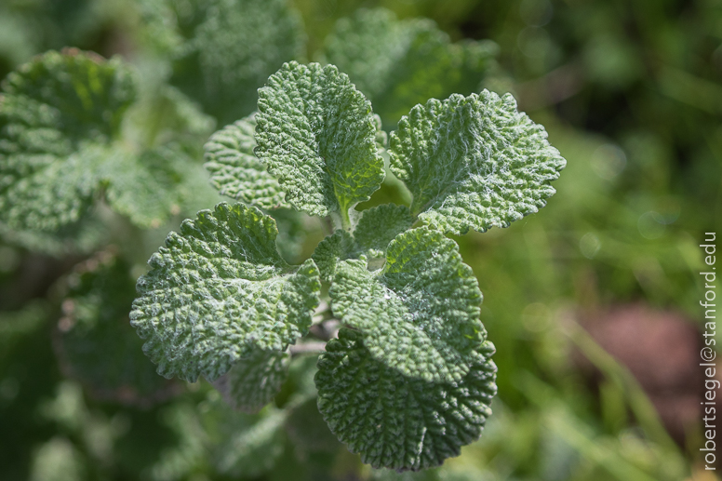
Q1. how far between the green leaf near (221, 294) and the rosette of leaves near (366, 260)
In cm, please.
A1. 2.4 cm

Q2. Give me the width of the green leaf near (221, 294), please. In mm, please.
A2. 30 mm

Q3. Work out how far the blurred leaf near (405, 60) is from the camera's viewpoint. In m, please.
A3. 0.172 m

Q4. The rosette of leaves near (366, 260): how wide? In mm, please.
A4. 66 mm

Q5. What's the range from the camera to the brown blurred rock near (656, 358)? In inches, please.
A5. 9.5 in

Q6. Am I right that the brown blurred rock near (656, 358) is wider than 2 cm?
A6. yes

